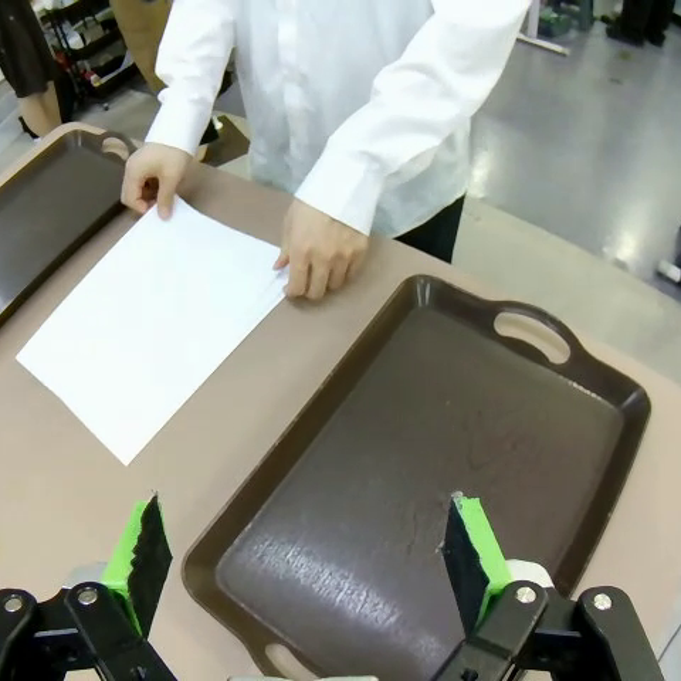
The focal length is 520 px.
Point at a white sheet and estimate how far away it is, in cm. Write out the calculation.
Pixel: (185, 284)
Opposite edges: (70, 409), (236, 231)
Size in pixels = sqrt((236 - 70)**2 + (409 - 231)**2) = 243 px
Actual size ~ 31.0 cm
Depth = focal length * actual size / size in pixels = 520 * 31.0 / 243 = 66.3 cm
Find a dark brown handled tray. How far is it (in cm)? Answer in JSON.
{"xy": [318, 563], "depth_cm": 42.5}
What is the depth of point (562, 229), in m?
1.563
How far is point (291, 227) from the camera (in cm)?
50.5
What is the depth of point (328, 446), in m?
0.478
